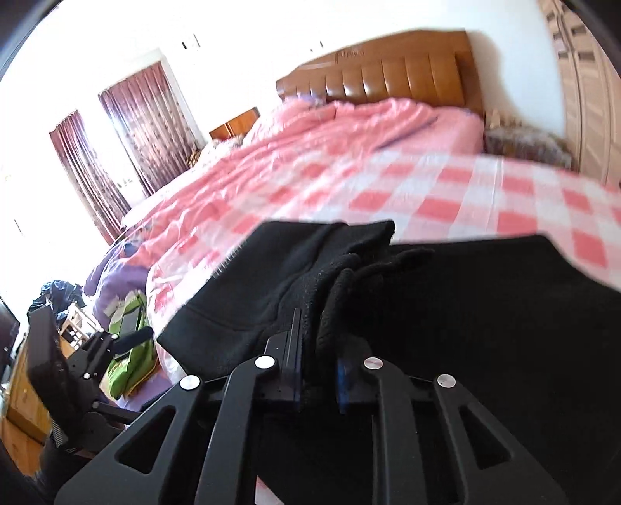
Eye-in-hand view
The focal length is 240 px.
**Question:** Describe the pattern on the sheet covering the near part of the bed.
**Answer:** It has a pink-red and white checked pattern.

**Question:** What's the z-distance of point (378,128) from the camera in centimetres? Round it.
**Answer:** 89 centimeters.

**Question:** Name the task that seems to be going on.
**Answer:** Folding black clothing on a bed

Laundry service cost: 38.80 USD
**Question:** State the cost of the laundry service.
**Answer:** The laundry service costs 38.80 USD.

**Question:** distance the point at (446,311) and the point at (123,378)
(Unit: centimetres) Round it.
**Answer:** 54 centimeters.

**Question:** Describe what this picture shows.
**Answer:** A black gripper holds a piece of black clothing on a bed with pink bedding, in a bright bedroom with patterned curtains.

